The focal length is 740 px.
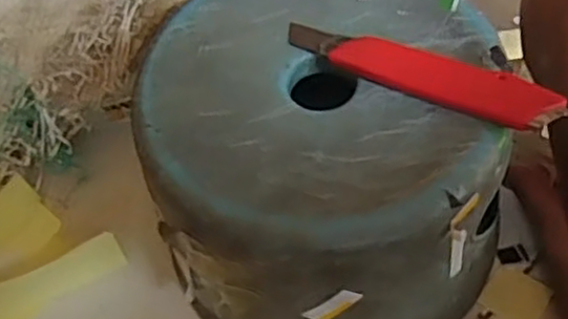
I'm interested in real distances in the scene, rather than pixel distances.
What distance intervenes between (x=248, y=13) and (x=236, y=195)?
0.14 metres

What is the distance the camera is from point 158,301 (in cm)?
55.4

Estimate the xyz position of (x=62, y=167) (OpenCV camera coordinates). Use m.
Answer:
(-0.175, 0.006, 0.604)

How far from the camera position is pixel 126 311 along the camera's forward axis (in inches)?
21.73

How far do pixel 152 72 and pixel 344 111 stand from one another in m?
0.12

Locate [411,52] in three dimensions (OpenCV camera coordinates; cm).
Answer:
(7.6, -6.4, 43.4)

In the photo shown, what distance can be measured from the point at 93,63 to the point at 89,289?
0.17m

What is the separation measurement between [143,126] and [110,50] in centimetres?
15.9

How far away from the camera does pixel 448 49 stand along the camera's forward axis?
17.60 inches

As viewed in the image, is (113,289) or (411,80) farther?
(113,289)

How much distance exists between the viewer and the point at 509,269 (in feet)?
1.75

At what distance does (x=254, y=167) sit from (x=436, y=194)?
0.329ft

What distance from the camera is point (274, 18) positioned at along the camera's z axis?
0.48 metres

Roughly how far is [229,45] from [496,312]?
0.859ft

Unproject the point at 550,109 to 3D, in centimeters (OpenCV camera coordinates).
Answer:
(14.7, -2.7, 39.8)

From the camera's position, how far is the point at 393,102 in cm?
43.0

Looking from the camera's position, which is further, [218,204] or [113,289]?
[113,289]

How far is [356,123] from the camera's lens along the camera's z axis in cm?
42.7

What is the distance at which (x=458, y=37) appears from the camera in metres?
0.45

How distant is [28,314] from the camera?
552mm
